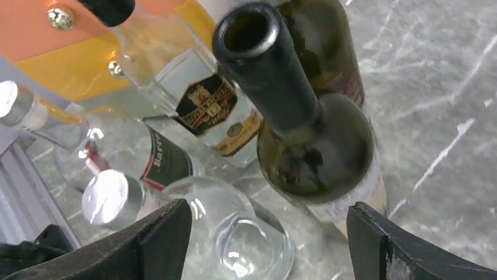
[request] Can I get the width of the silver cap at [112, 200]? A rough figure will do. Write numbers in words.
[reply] Thirty-five millimetres.
